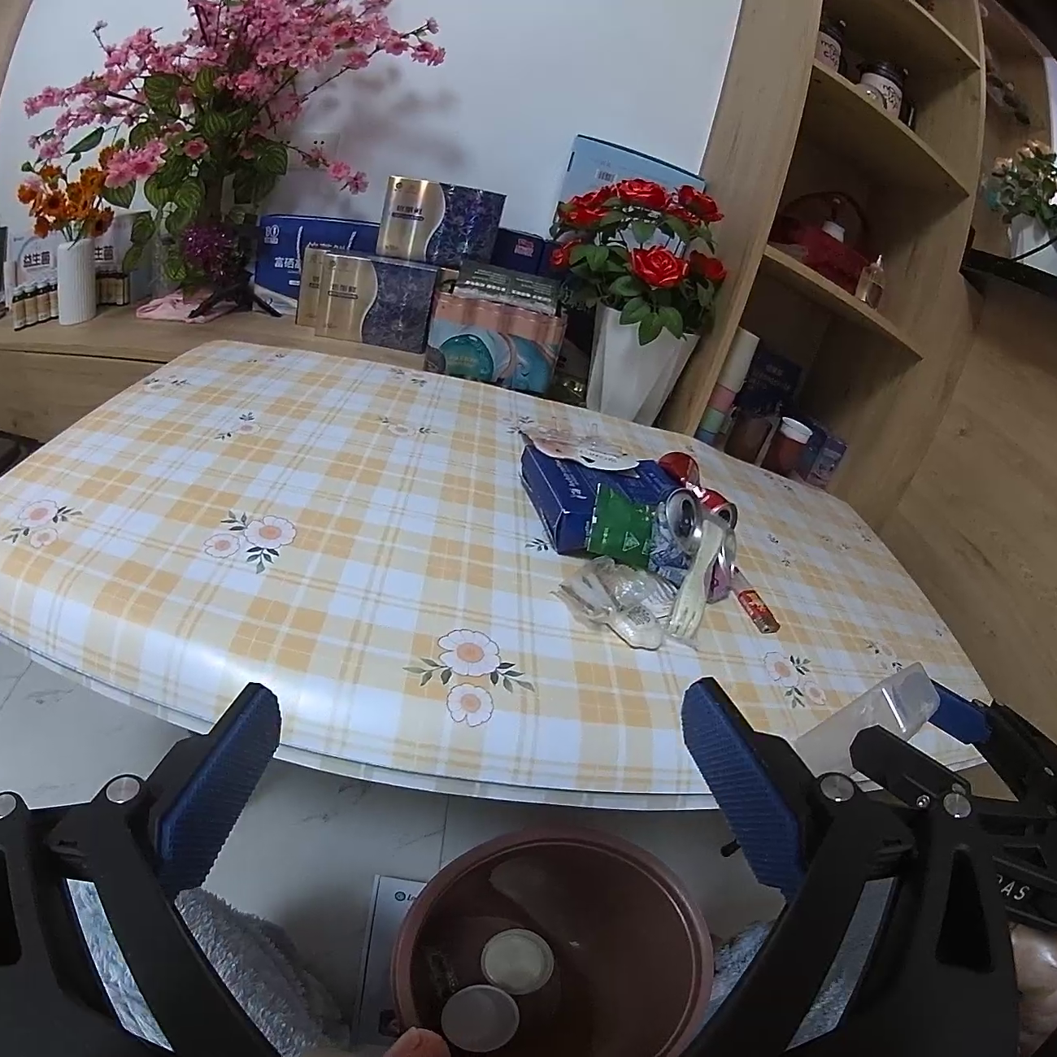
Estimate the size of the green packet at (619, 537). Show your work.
Actual size ≈ 4.9 cm
Endpoints: (615, 560), (627, 498)
Size in pixels = √((627 − 615)² + (560 − 498)²) = 63 px
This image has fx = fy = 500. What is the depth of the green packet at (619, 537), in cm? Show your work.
Distance = focal length × actual size ÷ size in pixels = 500 × 4.9 ÷ 63 = 38.9 cm
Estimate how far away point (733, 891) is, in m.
0.61
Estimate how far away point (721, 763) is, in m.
0.09
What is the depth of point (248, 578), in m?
0.31
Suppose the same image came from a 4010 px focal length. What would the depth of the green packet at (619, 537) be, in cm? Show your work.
Distance = focal length × actual size ÷ size in pixels = 4010 × 4.9 ÷ 63 = 311.9 cm
